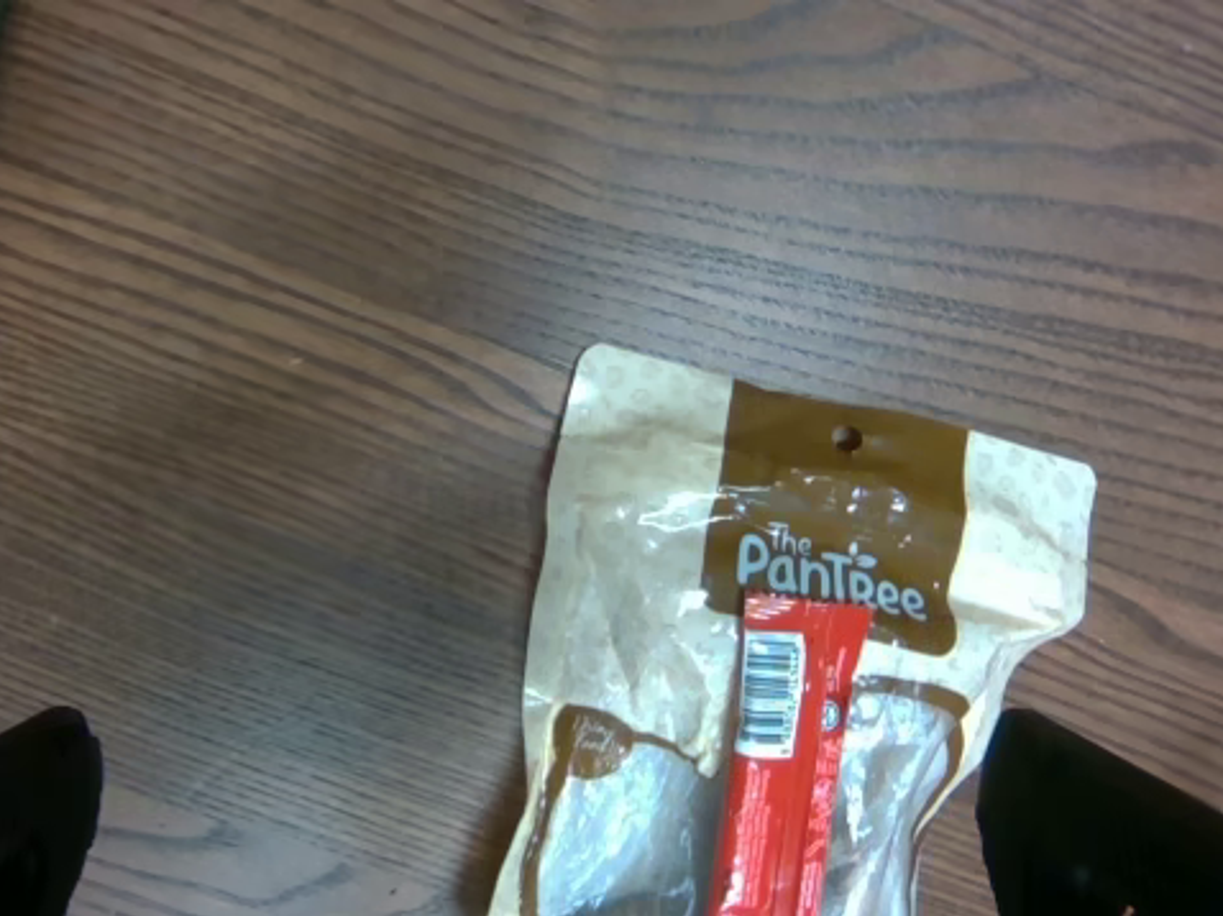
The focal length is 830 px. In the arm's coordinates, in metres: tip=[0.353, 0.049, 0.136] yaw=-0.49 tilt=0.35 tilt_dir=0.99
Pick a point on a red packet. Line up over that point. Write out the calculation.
Red packet: at (799, 635)
Going straight down, the gripper lands at: (506, 525)
Error right in the picture ~ 0.075 m
Error up in the picture ~ -0.024 m
Picture right, in the arm's axes = (cos(yaw), sin(yaw)) = (cos(-0.49), sin(-0.49)) = (0.882, -0.471)
Picture up, in the arm's axes = (-sin(yaw), cos(yaw)) = (0.471, 0.882)
Move = error right * picture right + error up * picture up = 0.075 * (0.882, -0.471) + (-0.024) * (0.471, 0.882) = (0.055, -0.056) m
Target = tip + move = (0.353, 0.049) + (0.055, -0.056) = (0.408, -0.007) m
Length of the move = sqrt(0.055**2 + (-0.056)**2) = 0.078 m
Lined up to begin with (within 0.02 m)? 0.078 >= 0.02, so no
